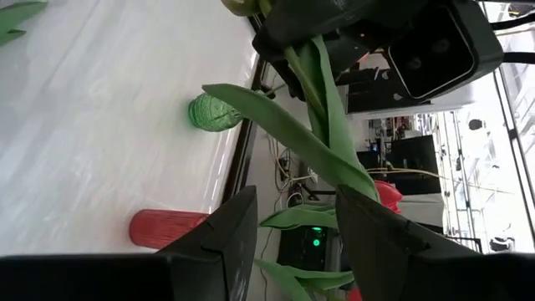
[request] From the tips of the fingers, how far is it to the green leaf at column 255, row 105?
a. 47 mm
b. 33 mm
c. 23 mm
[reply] a
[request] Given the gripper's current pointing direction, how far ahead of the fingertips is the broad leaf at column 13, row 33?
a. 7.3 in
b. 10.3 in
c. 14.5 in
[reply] a
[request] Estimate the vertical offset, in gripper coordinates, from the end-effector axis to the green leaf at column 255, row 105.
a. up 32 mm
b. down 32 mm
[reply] a
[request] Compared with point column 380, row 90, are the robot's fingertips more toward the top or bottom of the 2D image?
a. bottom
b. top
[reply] a
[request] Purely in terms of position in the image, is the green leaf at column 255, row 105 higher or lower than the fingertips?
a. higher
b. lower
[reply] a
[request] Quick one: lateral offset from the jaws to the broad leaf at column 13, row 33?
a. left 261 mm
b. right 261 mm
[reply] a
